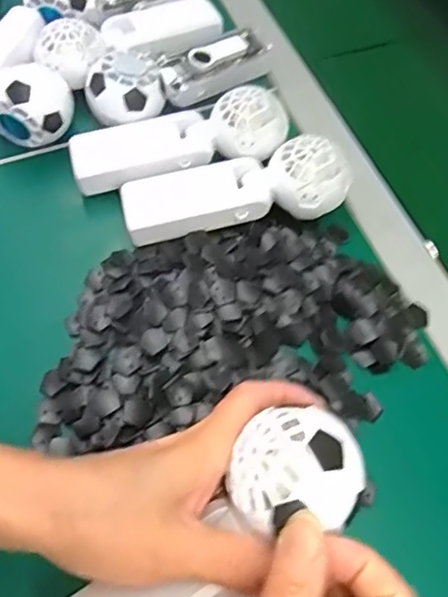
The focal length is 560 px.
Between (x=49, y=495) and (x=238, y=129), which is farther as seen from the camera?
(x=238, y=129)

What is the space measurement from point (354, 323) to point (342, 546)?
0.18 metres

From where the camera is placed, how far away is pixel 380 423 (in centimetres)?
37.8

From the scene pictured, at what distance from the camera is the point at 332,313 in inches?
15.96

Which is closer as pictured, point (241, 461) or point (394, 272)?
point (241, 461)

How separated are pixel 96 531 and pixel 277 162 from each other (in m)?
0.28

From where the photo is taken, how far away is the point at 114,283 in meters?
0.41

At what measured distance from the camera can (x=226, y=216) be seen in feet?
1.35

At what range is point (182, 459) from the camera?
0.26 metres

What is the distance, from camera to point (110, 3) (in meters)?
0.48

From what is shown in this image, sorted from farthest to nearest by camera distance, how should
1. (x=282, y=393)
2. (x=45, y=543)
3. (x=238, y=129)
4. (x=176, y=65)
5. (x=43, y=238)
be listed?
(x=43, y=238), (x=176, y=65), (x=238, y=129), (x=282, y=393), (x=45, y=543)

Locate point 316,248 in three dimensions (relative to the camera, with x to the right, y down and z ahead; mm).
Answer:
(71, -39, 427)

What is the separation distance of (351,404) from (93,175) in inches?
9.87

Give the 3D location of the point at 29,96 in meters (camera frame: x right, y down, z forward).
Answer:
(-0.148, -0.155, 0.418)

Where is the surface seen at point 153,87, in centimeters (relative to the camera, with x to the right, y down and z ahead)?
(-5.6, -16.9, 43.5)

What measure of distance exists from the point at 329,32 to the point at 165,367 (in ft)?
2.88

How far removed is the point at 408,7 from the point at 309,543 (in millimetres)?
1068

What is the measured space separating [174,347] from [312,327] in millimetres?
98

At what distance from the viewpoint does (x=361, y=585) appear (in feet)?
0.77

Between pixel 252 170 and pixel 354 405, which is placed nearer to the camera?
pixel 354 405

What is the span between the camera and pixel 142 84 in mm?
431

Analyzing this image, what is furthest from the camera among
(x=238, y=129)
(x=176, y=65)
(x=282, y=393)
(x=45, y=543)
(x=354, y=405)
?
(x=176, y=65)

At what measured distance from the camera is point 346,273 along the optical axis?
41.8 cm
